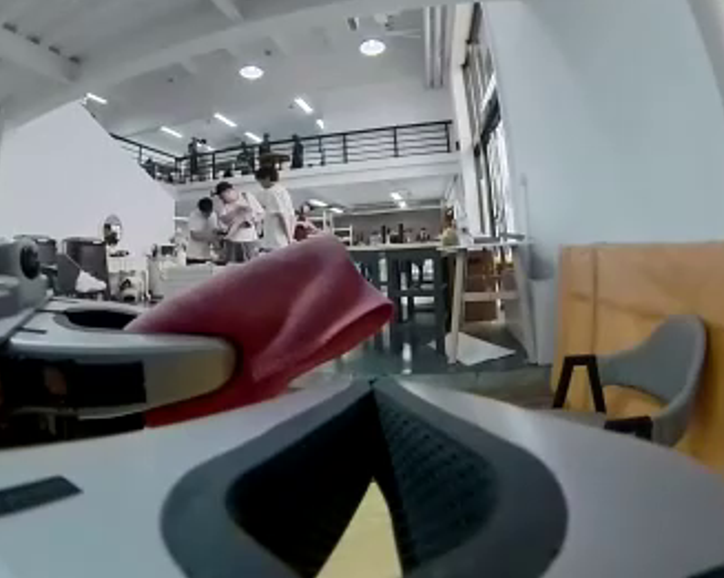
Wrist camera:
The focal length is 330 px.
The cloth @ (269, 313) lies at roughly 0.17 meters from the camera.
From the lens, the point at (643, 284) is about 0.98 meters away.
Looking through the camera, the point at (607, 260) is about 1.22 meters away.
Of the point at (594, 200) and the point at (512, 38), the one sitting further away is the point at (512, 38).
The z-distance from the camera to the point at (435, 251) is 2.28 meters.
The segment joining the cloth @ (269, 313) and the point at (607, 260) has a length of 1.51 meters.
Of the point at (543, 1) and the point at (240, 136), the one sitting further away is the point at (240, 136).
